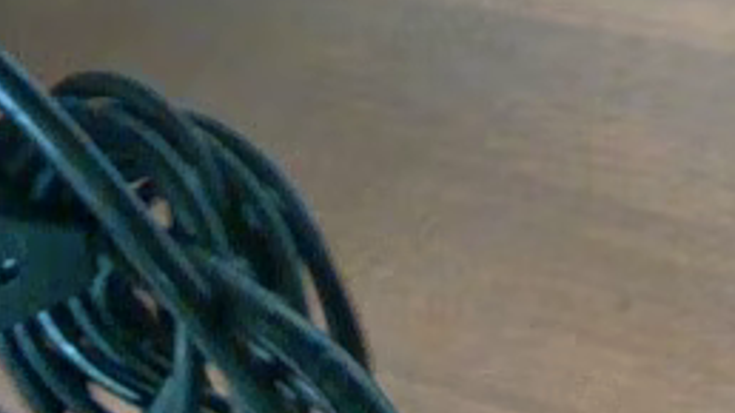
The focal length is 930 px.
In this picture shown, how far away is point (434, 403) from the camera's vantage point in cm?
45.6

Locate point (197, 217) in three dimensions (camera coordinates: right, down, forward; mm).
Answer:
(-31, 3, 179)

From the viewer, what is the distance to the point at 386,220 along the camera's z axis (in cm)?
51.8

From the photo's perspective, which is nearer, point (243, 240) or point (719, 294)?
point (243, 240)

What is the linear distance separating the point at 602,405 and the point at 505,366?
0.173 ft

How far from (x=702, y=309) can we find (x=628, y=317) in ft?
0.119

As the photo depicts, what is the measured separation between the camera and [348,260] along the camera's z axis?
1.682 ft

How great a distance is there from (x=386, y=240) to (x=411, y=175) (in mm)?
42

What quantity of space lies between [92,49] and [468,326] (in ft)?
1.112

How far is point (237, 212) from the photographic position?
0.185 meters

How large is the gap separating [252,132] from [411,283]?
0.151m

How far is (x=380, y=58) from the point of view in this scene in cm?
57.5

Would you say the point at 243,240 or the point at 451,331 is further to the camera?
the point at 451,331

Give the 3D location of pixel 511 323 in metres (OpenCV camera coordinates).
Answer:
(0.074, 0.060, 0.464)

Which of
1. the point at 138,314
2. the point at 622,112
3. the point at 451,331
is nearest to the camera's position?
the point at 138,314

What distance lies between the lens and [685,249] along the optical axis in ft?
1.493

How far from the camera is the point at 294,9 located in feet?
2.023

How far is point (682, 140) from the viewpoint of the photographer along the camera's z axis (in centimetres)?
48.5

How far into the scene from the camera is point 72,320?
0.208 m

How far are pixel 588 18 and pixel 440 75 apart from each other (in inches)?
3.67

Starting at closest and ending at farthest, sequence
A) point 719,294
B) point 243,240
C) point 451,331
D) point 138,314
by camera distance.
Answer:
point 243,240 < point 138,314 < point 719,294 < point 451,331

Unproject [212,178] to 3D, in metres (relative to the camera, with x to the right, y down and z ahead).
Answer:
(-0.029, -0.005, 0.182)
